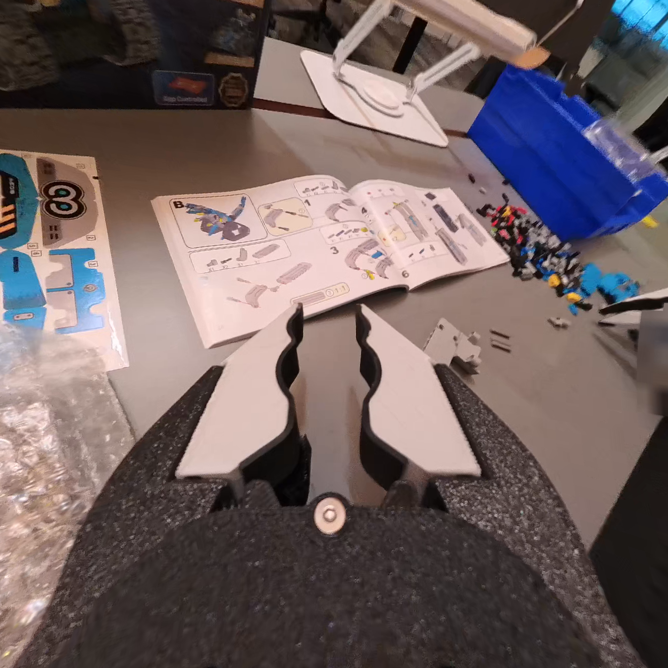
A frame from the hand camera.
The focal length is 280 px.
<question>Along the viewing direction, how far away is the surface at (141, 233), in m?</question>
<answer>approximately 0.191 m</answer>
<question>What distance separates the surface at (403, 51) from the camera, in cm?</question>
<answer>approximately 190.1 cm</answer>
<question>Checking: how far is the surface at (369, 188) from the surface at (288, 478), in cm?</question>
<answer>approximately 27.5 cm</answer>
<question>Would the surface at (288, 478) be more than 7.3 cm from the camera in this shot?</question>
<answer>yep</answer>
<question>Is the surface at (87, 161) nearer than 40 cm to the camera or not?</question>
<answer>yep</answer>
